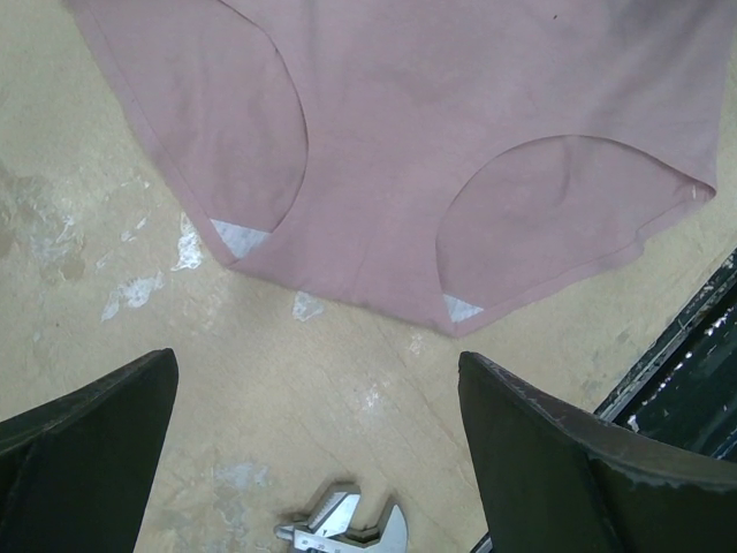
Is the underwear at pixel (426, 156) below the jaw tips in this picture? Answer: No
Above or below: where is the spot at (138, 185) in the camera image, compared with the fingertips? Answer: Above
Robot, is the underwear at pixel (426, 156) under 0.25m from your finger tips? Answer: Yes
